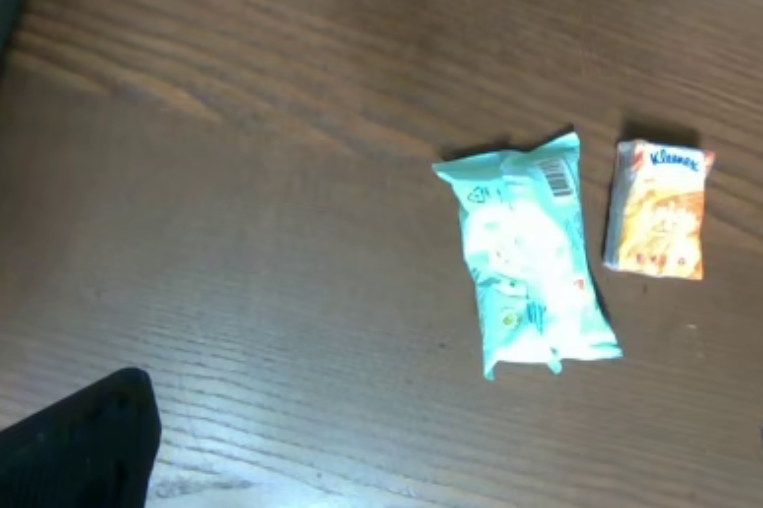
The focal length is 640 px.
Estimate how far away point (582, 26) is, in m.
0.38
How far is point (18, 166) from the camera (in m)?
0.32
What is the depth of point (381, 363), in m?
0.35
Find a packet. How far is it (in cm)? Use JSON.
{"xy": [653, 247], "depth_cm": 34.8}
